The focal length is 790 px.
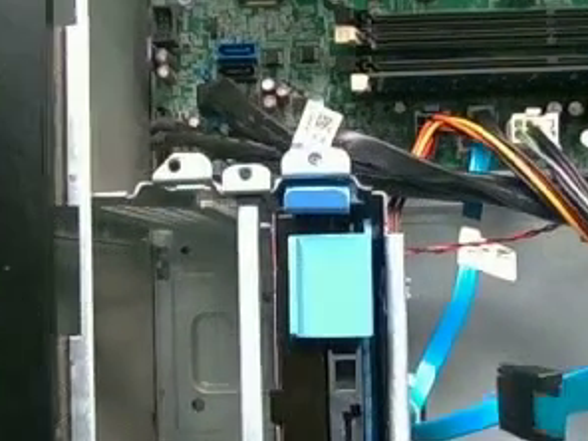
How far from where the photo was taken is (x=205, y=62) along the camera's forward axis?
1.142 feet

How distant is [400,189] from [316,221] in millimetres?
87

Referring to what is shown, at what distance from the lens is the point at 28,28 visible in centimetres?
19.1

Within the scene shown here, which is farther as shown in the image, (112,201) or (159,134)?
(159,134)

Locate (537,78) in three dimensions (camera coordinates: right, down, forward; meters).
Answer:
(0.097, -0.057, 0.314)

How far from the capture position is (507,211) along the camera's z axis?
33.0cm

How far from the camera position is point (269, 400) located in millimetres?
206

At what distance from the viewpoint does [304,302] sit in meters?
0.199

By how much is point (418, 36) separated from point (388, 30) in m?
0.013

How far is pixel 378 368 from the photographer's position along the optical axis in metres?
0.209

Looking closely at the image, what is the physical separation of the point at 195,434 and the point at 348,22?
0.192 metres

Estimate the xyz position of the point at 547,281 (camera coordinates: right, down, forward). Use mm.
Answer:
(114, 27, 350)

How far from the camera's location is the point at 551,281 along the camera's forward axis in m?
0.350

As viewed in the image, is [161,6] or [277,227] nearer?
[277,227]

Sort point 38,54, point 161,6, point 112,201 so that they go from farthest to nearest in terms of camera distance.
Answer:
point 161,6 > point 112,201 > point 38,54

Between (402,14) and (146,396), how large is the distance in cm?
19.5

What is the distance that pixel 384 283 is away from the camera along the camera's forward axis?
21.0 centimetres

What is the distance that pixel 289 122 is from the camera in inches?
13.54

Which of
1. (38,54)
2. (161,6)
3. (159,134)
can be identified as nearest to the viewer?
(38,54)

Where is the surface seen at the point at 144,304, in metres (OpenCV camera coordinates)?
(-0.064, 0.036, 0.340)

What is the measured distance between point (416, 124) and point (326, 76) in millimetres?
44

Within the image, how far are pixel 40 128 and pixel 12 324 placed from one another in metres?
0.047
